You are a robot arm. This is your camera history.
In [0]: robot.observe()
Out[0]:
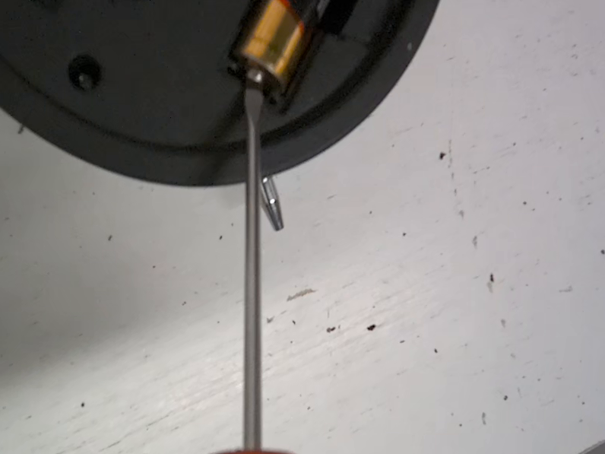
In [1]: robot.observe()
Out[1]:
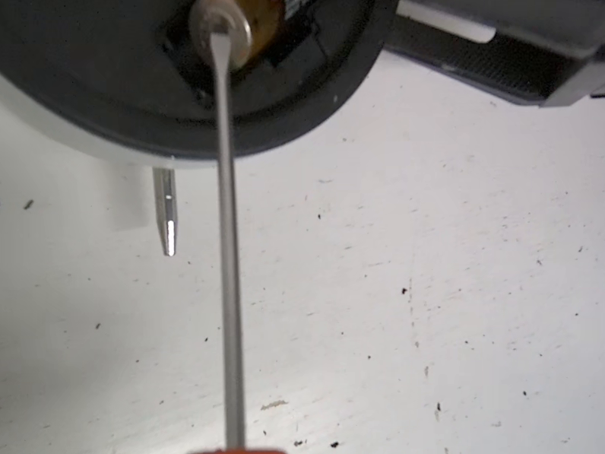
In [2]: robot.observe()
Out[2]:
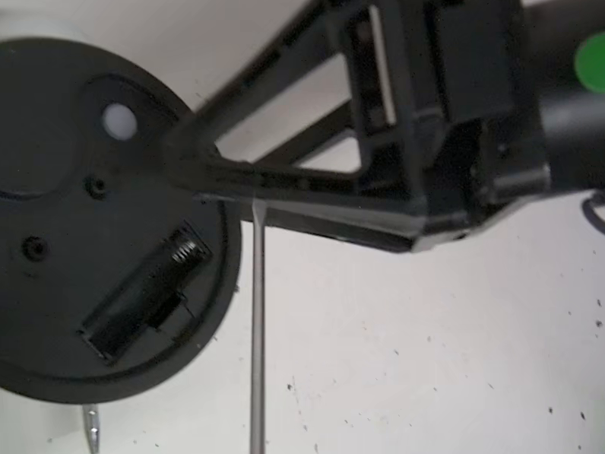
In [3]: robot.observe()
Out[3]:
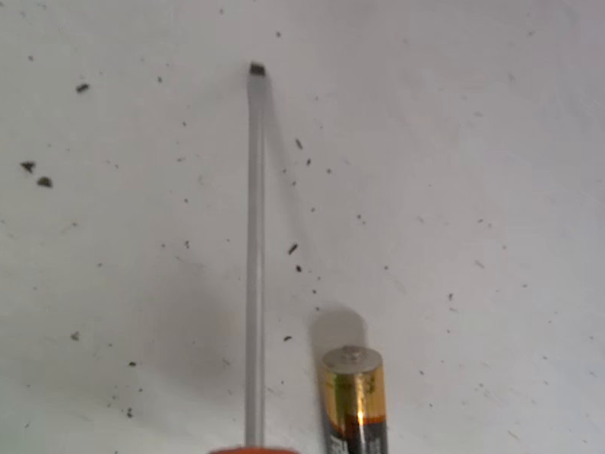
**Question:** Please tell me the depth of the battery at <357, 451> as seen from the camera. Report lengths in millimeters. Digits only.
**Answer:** 119

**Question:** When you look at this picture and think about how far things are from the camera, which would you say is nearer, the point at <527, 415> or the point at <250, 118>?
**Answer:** point at <250, 118>

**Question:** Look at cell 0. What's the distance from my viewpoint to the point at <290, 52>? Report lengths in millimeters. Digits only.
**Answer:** 111

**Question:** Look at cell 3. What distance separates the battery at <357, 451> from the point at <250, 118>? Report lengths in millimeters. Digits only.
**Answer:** 76

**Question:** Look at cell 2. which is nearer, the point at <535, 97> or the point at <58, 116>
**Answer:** point at <535, 97>

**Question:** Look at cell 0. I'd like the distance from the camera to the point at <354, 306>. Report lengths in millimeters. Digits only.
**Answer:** 185

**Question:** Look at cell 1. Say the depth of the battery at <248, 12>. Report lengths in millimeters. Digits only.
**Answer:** 109

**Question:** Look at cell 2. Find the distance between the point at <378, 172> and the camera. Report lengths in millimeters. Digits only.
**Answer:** 143

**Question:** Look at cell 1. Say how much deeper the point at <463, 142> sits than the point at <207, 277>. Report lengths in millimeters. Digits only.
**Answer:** 63

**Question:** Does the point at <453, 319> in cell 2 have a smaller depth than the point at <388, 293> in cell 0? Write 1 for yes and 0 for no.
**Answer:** 0

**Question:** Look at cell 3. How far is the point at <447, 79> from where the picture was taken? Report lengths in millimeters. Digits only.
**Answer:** 122

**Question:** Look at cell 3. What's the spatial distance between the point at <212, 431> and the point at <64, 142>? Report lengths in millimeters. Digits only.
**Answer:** 71

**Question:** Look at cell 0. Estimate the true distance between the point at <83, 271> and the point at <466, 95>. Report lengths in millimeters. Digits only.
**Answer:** 142

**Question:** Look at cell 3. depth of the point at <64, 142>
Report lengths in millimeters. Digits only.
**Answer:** 105

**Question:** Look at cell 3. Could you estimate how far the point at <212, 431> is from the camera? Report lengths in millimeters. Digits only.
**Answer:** 120

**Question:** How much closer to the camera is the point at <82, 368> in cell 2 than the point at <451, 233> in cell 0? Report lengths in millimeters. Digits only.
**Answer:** 41

